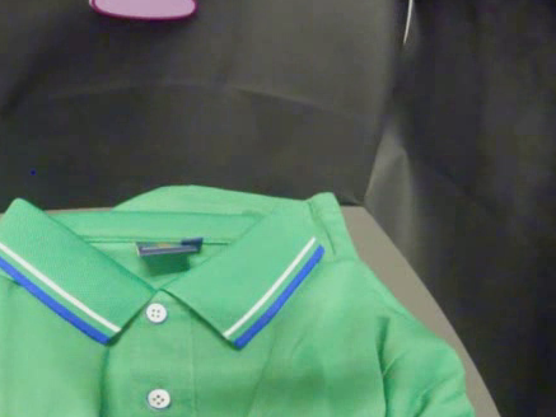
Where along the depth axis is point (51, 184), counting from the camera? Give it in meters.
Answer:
0.553 m.
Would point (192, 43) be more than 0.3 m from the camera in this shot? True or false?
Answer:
True.
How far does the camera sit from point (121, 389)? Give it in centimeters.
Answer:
11.6 cm.
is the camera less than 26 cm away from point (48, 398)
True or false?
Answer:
True.
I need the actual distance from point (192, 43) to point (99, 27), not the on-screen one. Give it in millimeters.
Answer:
128 mm.
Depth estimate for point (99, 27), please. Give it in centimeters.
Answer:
45.8 cm.
